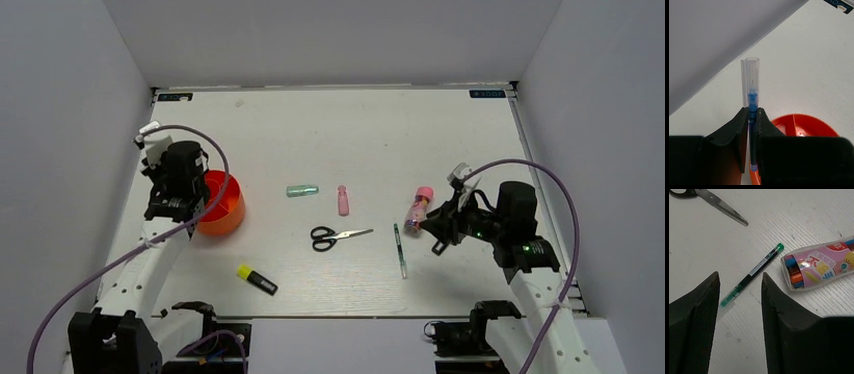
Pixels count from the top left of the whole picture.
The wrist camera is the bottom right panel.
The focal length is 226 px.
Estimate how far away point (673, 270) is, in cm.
32.3
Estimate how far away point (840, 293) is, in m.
0.276
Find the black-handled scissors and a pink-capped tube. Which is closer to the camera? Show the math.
Black-handled scissors: pixel (701, 189), depth ≈ 35.0 cm
Pink-capped tube: pixel (840, 261), depth ≈ 24.8 cm
Comparison: 24.8 < 35.0
Closer to the camera: pink-capped tube
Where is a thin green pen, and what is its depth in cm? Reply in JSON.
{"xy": [752, 273], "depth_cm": 29.6}
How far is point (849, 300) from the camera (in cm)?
27.2
